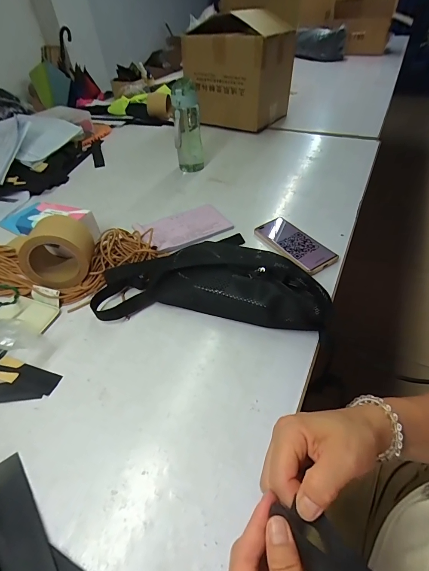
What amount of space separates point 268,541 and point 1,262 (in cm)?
63.4

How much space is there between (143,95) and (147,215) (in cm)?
71.6

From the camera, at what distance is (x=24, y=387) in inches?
16.06

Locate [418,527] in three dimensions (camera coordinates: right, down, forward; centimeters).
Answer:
(20.2, 24.0, 29.6)

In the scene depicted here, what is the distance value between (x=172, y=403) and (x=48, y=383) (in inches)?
7.00

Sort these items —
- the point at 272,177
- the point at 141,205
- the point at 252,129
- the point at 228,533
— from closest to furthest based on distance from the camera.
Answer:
1. the point at 228,533
2. the point at 141,205
3. the point at 252,129
4. the point at 272,177

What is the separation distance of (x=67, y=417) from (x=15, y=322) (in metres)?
0.17

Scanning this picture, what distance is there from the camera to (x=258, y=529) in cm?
21.9

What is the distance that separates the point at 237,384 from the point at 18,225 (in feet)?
1.67

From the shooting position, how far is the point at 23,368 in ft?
1.41

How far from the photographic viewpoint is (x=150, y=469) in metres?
0.34

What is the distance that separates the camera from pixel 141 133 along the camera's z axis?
113.7cm

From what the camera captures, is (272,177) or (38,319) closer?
(38,319)

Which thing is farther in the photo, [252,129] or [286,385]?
[252,129]

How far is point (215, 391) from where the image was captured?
0.40m

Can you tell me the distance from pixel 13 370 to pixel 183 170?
2.174 feet

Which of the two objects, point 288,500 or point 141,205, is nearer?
point 288,500

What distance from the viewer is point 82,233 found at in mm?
520

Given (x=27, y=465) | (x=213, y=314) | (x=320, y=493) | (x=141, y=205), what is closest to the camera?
(x=320, y=493)

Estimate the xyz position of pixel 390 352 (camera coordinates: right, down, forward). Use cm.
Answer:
(97.3, 37.3, 165.4)

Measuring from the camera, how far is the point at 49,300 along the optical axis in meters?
0.51

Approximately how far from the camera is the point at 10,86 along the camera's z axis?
6.517ft

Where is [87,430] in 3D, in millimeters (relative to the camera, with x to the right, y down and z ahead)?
(-155, 179, 367)
